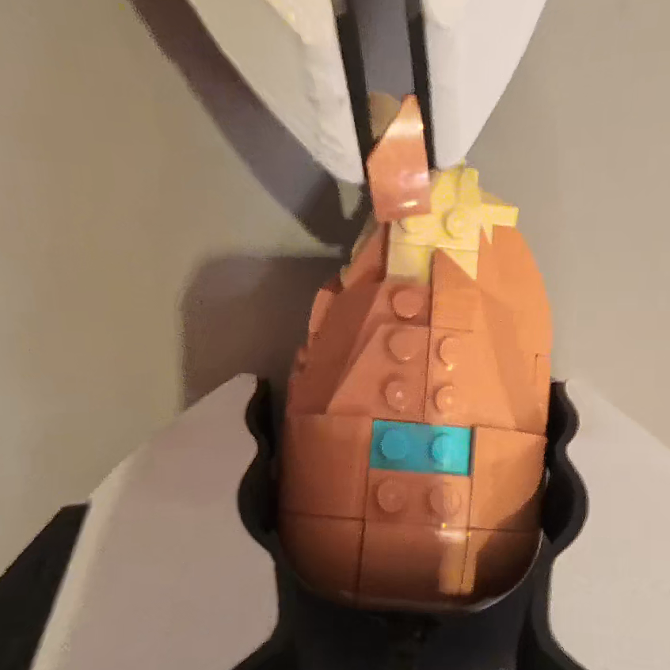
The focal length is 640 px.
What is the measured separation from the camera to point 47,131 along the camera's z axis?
0.17 m

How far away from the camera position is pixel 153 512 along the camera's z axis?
91 millimetres

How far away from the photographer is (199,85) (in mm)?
167

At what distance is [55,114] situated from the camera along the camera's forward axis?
16.8 cm

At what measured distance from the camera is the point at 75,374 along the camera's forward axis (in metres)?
0.16

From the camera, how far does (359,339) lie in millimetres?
107

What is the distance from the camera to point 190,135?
165 millimetres

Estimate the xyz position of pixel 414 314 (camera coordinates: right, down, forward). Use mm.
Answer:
(14, -2, 105)

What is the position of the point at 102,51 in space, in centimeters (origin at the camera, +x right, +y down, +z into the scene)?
(-5.2, -6.4, 17.0)

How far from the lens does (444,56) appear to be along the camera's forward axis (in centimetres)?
8.4

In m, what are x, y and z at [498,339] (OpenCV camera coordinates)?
(0.029, 0.002, 0.107)

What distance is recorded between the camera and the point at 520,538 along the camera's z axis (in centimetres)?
9.8
